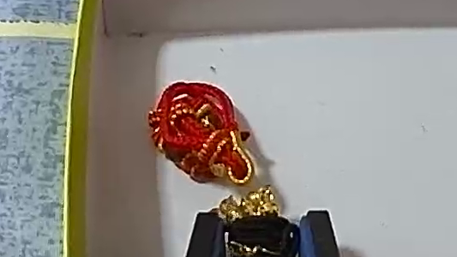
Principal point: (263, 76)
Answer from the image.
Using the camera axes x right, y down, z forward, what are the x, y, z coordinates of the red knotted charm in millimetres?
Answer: (-18, 8, 140)
